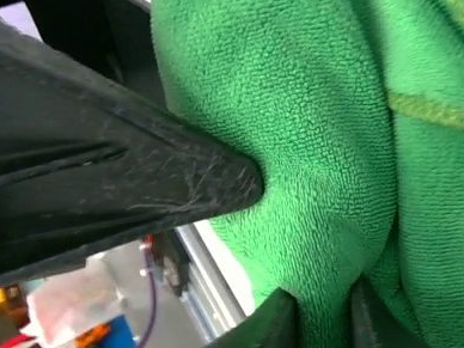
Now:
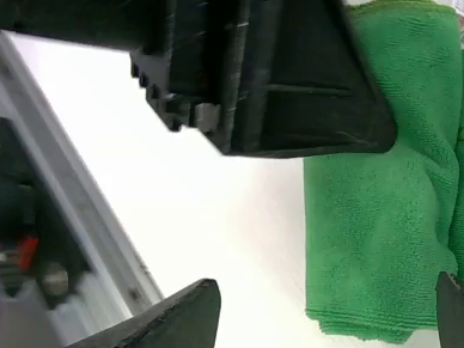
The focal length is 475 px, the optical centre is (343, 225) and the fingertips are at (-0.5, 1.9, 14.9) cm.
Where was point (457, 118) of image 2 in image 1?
[371, 79]
